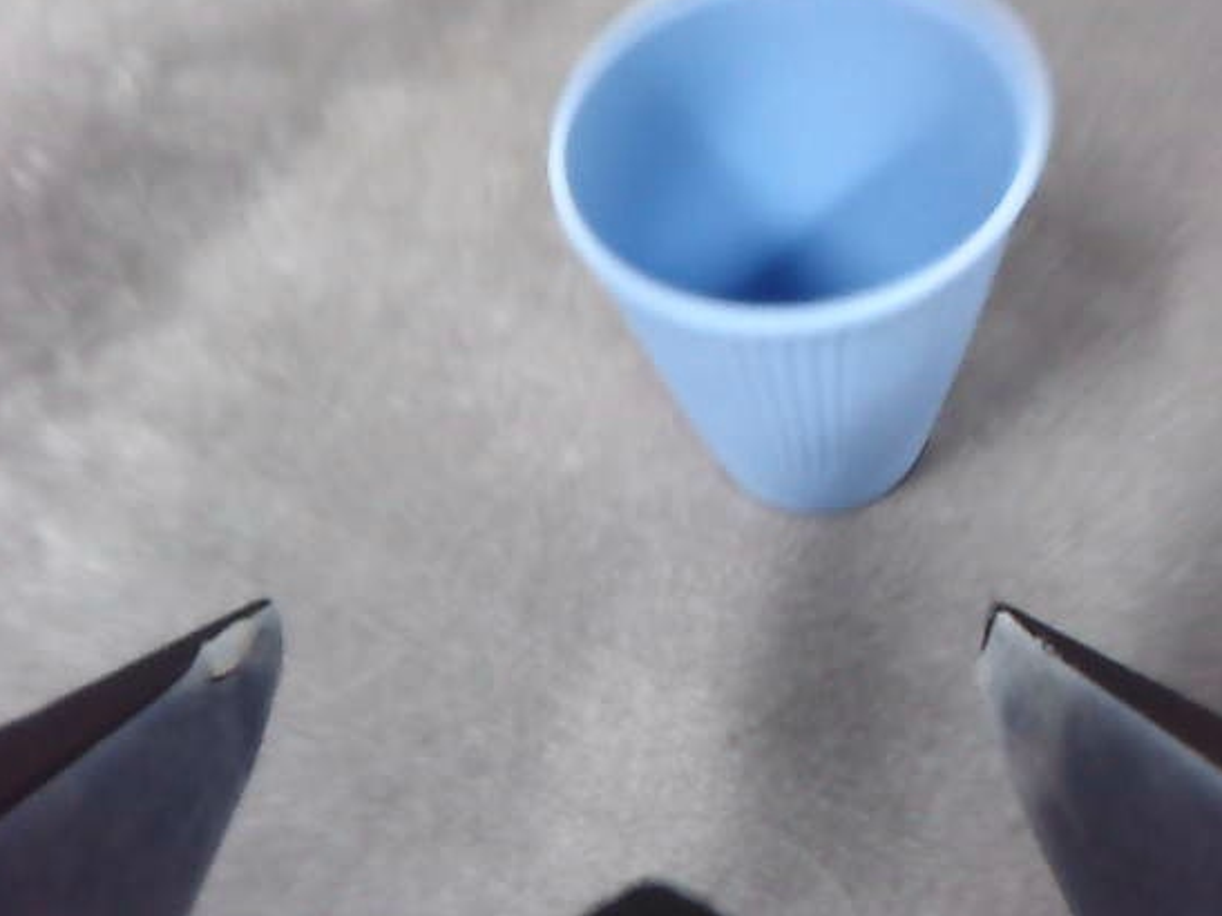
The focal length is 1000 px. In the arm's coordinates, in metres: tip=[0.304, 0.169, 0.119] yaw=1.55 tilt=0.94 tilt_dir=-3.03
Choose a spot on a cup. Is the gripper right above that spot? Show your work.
Cup: pixel (800, 213)
Where the gripper would land: (714, 800)
Offset right in the picture ≈ 0.029 m
Offset up in the picture ≈ 0.113 m
Picture right, in the arm's axes = (cos(yaw), sin(yaw)) = (cos(1.55), sin(1.55)) = (0.021, 1.000)
Picture up, in the arm's axes = (-sin(yaw), cos(yaw)) = (-1.000, 0.021)
Move = offset right × picture right + offset up × picture up = 0.029 × (0.021, 1.000) + 0.113 × (-1.000, 0.021) = (-0.112, 0.031) m
Goal = tip + move = (0.304, 0.169) + (-0.112, 0.031) = (0.192, 0.200) m
Distance to move = √((-0.112)² + 0.031²) = 0.116 m
Lined up (within 0.02 m)? 0.116 ≥ 0.02, so no
